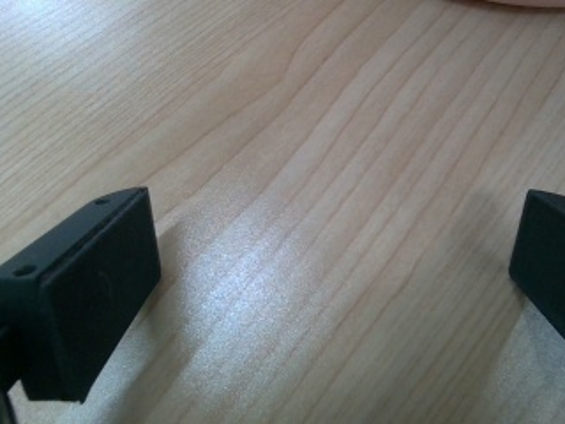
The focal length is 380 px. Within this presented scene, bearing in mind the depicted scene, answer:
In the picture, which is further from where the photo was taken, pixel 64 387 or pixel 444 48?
pixel 444 48

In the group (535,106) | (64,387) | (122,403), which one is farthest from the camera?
(535,106)

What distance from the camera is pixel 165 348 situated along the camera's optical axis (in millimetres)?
96

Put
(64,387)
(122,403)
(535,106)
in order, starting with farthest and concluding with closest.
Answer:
(535,106) → (122,403) → (64,387)

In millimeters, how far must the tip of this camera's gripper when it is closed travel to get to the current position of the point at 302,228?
13

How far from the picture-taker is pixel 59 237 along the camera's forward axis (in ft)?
0.23

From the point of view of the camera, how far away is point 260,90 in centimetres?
12.7

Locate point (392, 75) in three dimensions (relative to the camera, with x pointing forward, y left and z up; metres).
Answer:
(0.127, -0.037, 0.046)

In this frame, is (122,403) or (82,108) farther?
(82,108)

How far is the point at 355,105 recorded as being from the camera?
0.12m

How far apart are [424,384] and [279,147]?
0.08 metres

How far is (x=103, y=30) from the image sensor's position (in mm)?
140

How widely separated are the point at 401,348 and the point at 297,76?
90 mm

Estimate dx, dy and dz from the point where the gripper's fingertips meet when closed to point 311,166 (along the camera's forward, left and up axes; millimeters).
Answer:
(4, 9, 15)

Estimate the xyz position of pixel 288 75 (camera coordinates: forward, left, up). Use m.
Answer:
(0.129, -0.002, 0.046)

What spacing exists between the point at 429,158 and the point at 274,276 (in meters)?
0.06

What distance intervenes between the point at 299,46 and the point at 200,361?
10.5 centimetres

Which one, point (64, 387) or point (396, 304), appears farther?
point (396, 304)

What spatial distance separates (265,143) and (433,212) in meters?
0.05

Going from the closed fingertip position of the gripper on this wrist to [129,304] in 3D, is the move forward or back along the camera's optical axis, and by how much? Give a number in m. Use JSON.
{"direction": "back", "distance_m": 0.029}

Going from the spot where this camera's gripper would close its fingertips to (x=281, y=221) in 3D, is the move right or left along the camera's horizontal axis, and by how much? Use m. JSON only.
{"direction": "left", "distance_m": 0.018}

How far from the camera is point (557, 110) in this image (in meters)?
0.12

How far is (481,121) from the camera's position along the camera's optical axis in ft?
0.39

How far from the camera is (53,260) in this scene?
0.06 m

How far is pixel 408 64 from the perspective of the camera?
5.06 inches

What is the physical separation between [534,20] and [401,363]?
5.23 inches

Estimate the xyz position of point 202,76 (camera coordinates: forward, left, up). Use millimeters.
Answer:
(130, 26, 45)
